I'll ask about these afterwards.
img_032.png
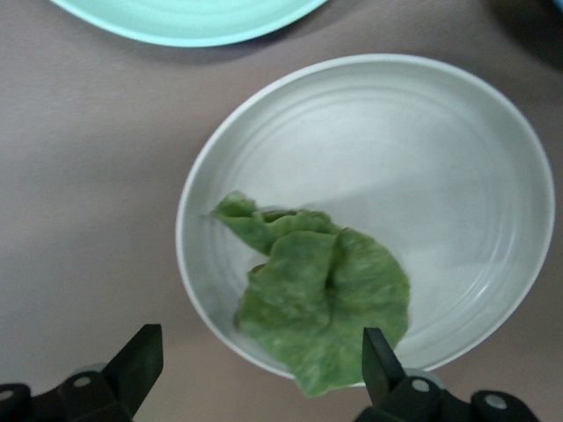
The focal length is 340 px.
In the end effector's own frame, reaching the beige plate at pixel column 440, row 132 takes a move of 9.0cm to the right, 10.3cm up and 1.9cm forward.
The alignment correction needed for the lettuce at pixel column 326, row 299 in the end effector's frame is 3.5cm to the right and 0.9cm up.
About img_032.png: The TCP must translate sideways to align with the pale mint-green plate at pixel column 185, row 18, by 3.2cm to the left.
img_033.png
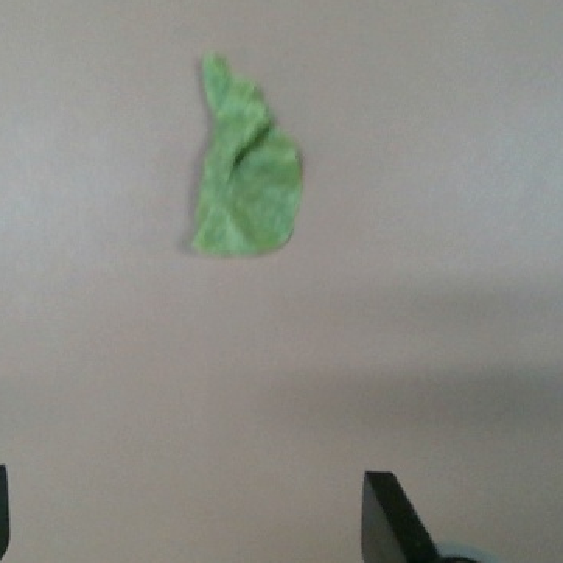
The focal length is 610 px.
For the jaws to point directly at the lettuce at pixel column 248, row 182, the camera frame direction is up.
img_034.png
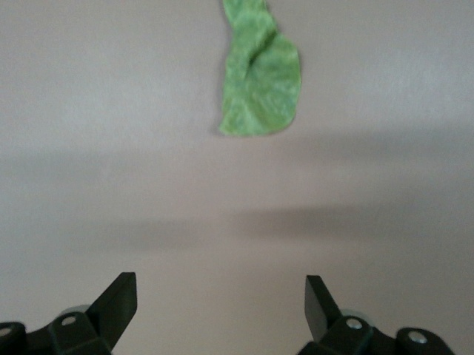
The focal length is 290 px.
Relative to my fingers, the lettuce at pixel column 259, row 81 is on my right.
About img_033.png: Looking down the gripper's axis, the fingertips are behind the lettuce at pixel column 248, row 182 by 29.7cm.
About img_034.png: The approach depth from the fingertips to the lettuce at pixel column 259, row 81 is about 12.9cm.
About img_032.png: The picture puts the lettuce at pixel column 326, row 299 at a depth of 20.3cm.
